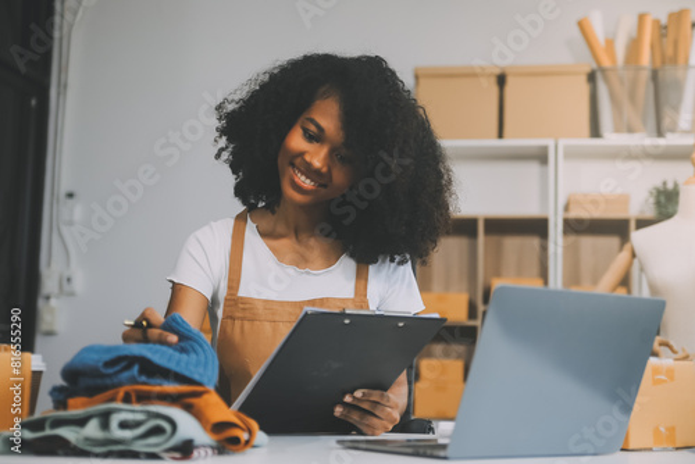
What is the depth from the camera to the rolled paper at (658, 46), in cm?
323.8
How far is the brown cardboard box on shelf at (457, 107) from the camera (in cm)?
325.8
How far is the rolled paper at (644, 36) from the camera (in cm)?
316.8
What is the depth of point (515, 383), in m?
0.839
